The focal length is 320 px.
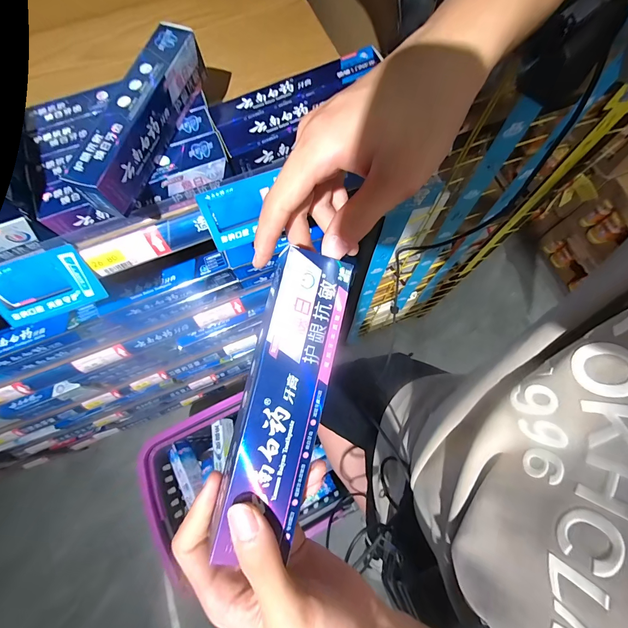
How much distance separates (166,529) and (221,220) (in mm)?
901

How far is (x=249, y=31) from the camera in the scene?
0.453 meters

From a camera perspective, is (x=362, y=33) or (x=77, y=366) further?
(x=77, y=366)

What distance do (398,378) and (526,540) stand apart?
41.8 cm

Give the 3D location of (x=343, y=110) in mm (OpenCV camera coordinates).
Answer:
(15, -106, 168)

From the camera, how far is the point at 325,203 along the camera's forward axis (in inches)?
9.22

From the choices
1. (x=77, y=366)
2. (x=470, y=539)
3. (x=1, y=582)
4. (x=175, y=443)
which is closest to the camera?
(x=470, y=539)

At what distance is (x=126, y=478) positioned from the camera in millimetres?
1460

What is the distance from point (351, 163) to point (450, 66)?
6.6 cm

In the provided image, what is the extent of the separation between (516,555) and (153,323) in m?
0.591

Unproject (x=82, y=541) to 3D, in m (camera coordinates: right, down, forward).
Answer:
(-0.982, 0.966, 1.374)

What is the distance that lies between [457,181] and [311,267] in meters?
0.401

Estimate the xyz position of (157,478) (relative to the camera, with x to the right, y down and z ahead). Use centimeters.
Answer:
(-45.9, 48.3, 95.0)

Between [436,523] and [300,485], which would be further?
[436,523]

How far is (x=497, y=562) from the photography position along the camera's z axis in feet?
0.751

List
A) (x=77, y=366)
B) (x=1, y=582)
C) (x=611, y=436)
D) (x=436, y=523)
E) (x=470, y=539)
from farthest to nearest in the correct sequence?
1. (x=1, y=582)
2. (x=77, y=366)
3. (x=436, y=523)
4. (x=470, y=539)
5. (x=611, y=436)

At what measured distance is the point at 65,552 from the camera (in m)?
1.346

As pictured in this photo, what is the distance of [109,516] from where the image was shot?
4.652 ft

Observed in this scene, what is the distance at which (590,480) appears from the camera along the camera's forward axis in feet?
0.644

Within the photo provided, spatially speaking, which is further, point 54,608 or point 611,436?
point 54,608

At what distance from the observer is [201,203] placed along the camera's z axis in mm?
362

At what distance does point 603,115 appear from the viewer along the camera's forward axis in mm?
456

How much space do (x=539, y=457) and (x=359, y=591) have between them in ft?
0.515
